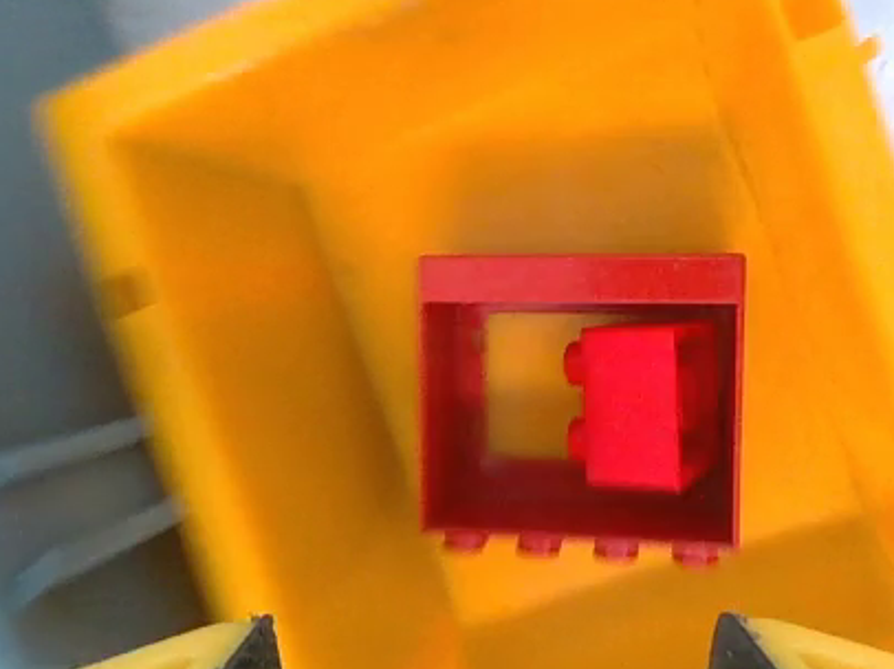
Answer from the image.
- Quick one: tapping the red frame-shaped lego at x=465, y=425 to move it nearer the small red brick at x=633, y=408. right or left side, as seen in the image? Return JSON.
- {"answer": "left"}
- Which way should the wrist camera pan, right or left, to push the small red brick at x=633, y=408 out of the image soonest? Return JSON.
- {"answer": "left"}
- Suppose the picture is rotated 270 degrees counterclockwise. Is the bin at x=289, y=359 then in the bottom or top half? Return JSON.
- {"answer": "top"}
